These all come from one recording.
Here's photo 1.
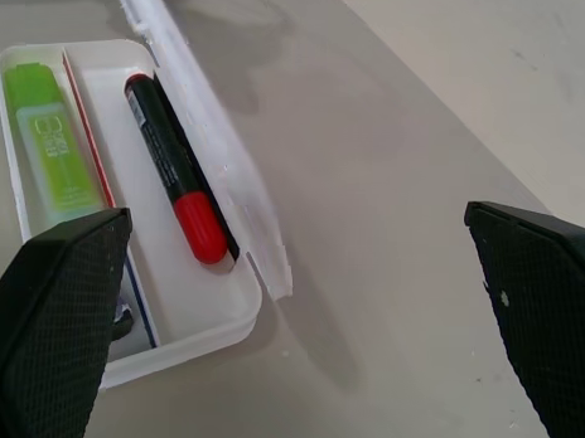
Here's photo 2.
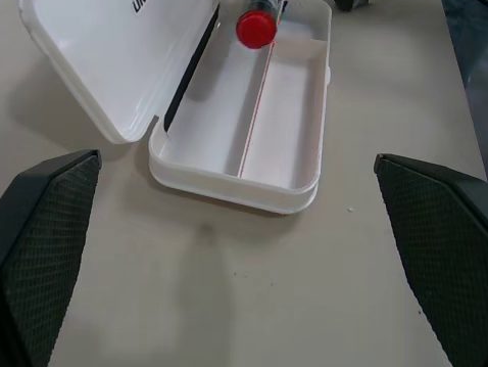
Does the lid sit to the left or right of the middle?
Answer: left
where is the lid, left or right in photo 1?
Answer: left
